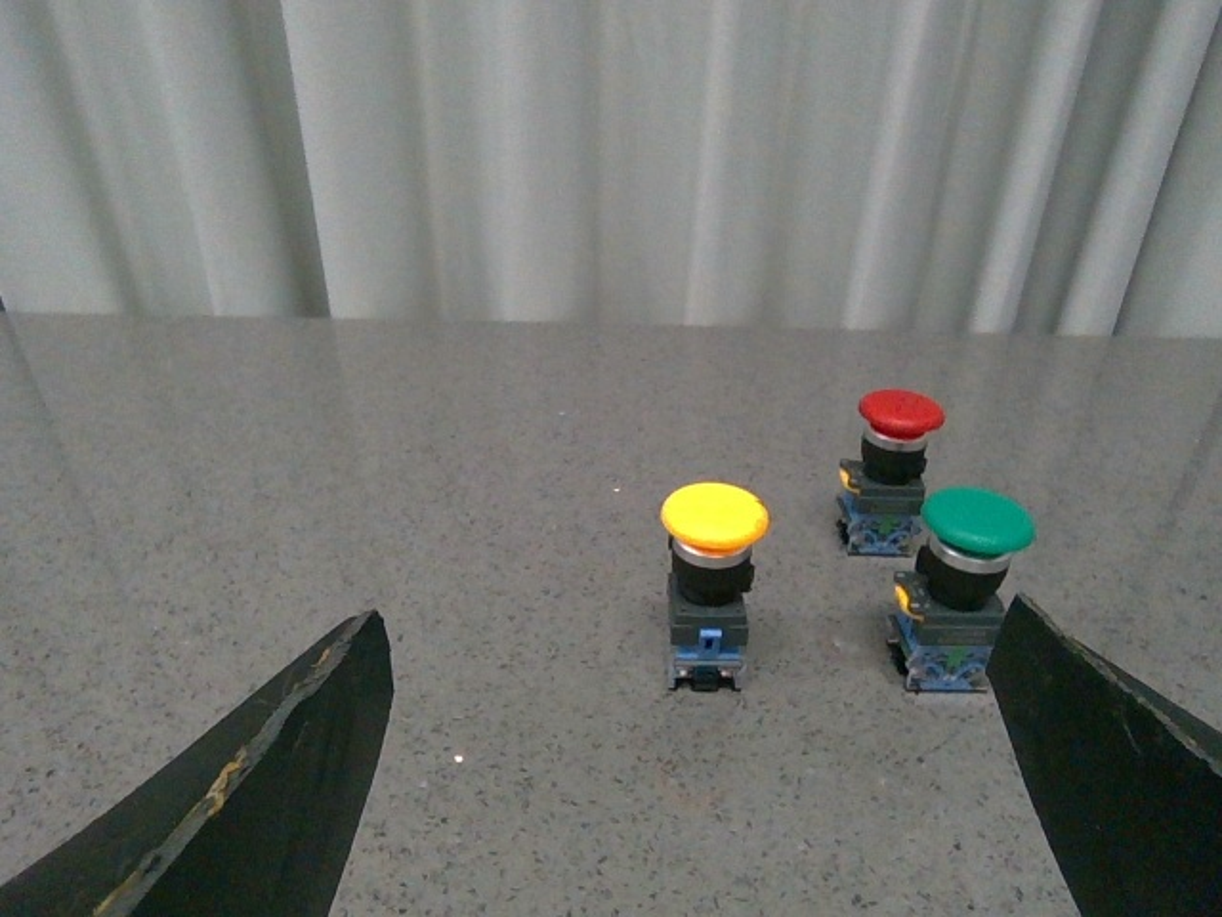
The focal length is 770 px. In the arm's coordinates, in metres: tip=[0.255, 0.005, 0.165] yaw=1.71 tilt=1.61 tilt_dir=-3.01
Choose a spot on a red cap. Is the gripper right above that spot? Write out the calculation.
Red cap: at (902, 415)
Where the gripper would land: below the image
Gap right in the image ≈ 0.125 m
Gap up in the image ≈ 0.233 m
Image right, in the arm's axes = (cos(yaw), sin(yaw)) = (cos(1.71), sin(1.71)) = (-0.139, 0.990)
Image up, in the arm's axes = (-sin(yaw), cos(yaw)) = (-0.990, -0.139)
Move = gap right * image right + gap up * image up = 0.125 * (-0.139, 0.990) + 0.233 * (-0.990, -0.139) = (-0.248, 0.091) m
Target = tip + move = (0.255, 0.005) + (-0.248, 0.091) = (0.007, 0.096) m
Distance to move = sqrt((-0.248)^2 + 0.091^2) = 0.264 m
Lined up (within 0.02 m)? 0.264 >= 0.02, so no
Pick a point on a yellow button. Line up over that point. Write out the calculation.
Yellow button: at (715, 516)
Where the gripper would land: below the image
Gap right in the image ≈ 0.030 m
Gap up in the image ≈ 0.149 m
Image right, in the arm's axes = (cos(yaw), sin(yaw)) = (cos(1.71), sin(1.71)) = (-0.139, 0.990)
Image up, in the arm's axes = (-sin(yaw), cos(yaw)) = (-0.990, -0.139)
Move = gap right * image right + gap up * image up = 0.030 * (-0.139, 0.990) + 0.149 * (-0.990, -0.139) = (-0.152, 0.009) m
Target = tip + move = (0.255, 0.005) + (-0.152, 0.009) = (0.103, 0.014) m
Distance to move = sqrt((-0.152)^2 + 0.009^2) = 0.152 m
Already lined up (within 0.02 m)? 0.152 >= 0.02, so no
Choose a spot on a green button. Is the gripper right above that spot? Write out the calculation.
Green button: at (974, 520)
Where the gripper would land: below the image
Gap right in the image ≈ 0.120 m
Gap up in the image ≈ 0.146 m
Image right, in the arm's axes = (cos(yaw), sin(yaw)) = (cos(1.71), sin(1.71)) = (-0.139, 0.990)
Image up, in the arm's axes = (-sin(yaw), cos(yaw)) = (-0.990, -0.139)
Move = gap right * image right + gap up * image up = 0.120 * (-0.139, 0.990) + 0.146 * (-0.990, -0.139) = (-0.161, 0.099) m
Target = tip + move = (0.255, 0.005) + (-0.161, 0.099) = (0.094, 0.104) m
Distance to move = sqrt((-0.161)^2 + 0.099^2) = 0.189 m
Lined up (within 0.02 m)? 0.189 >= 0.02, so no
